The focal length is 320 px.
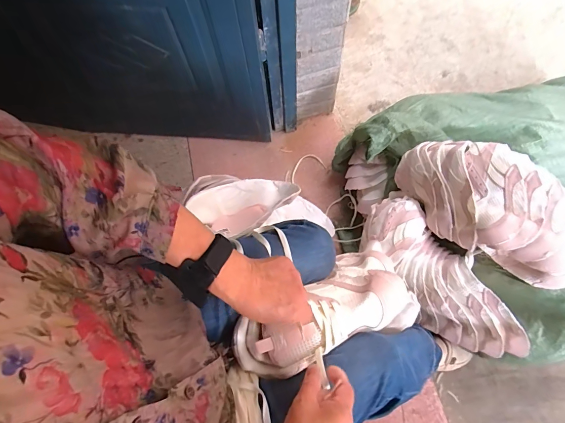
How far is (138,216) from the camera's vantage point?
29.8 centimetres

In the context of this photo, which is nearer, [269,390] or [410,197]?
[269,390]

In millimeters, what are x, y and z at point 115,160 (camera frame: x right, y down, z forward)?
(-150, -46, 287)

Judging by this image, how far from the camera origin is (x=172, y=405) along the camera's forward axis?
30.7 cm

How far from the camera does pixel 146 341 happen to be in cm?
32.6

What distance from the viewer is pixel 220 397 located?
1.130 feet

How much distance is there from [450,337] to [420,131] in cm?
47.4

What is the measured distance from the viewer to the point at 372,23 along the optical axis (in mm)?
1330

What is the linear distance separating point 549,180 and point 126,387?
2.357ft

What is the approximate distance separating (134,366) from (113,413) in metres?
0.045

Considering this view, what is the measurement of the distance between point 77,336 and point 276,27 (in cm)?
71.5

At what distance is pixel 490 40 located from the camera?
4.276 ft

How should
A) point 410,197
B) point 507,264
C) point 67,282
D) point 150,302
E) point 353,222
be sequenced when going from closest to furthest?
point 67,282
point 150,302
point 507,264
point 410,197
point 353,222

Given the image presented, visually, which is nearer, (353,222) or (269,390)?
(269,390)

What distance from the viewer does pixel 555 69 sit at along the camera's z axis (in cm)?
124.9

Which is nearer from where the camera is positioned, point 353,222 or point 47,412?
point 47,412

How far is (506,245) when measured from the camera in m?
0.586

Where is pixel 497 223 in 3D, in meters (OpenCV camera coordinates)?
(0.395, 0.023, 0.589)

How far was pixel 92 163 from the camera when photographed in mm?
280

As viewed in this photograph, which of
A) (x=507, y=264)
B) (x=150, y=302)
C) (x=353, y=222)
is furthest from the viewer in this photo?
(x=353, y=222)

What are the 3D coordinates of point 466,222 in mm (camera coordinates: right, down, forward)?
(363, 21, 633)

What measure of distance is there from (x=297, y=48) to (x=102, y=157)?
2.156 ft

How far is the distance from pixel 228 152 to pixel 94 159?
30.68 inches
